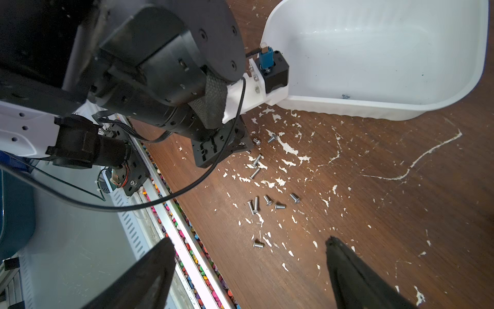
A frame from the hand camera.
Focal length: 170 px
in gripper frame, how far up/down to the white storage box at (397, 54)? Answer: Up 9.2 centimeters
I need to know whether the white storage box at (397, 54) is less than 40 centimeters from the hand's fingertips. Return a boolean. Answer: True
